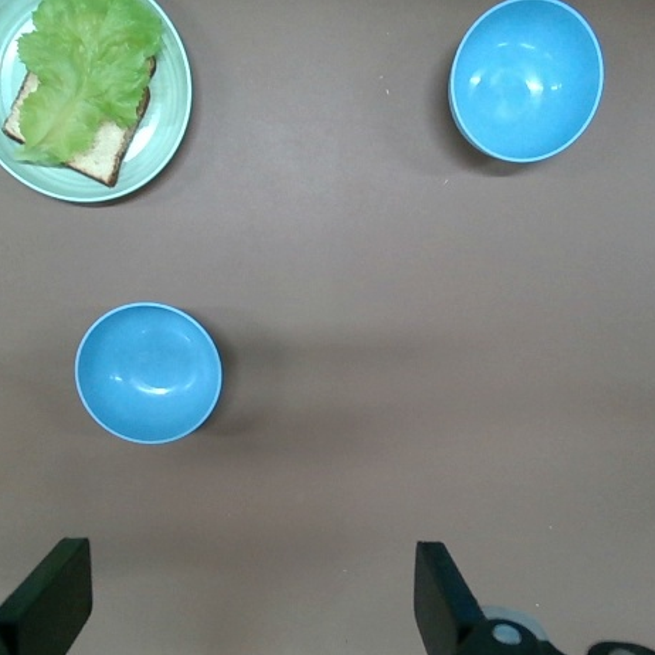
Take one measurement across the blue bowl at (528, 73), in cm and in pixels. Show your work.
Actual size ≈ 13.0 cm
Opposite edges: (450, 80), (603, 80)
Size in the image = 603 - 450 = 153 px
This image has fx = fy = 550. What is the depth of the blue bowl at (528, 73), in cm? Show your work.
Distance = focal length × actual size / size in the image = 550 × 13.0 / 153 = 46.7 cm
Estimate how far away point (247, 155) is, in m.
0.520
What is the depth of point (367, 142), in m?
0.522
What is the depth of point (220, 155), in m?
0.520
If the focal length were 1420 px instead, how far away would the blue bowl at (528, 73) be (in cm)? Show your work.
Distance = focal length × actual size / size in the image = 1420 × 13.0 / 153 = 120.7 cm
